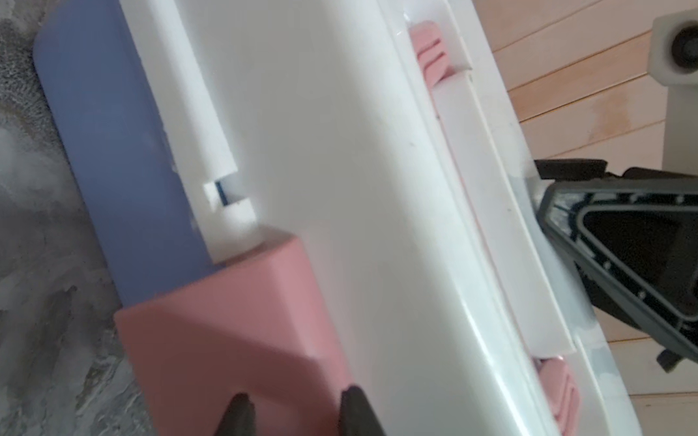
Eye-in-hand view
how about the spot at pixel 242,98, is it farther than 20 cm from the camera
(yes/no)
No.
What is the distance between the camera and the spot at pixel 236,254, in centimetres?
11.1 cm.
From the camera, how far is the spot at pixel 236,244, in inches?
4.3 in.
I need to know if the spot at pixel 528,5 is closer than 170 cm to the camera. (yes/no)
Yes.
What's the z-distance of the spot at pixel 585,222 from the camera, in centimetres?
20.1 cm.
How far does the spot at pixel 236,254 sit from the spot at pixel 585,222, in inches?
6.2 in.
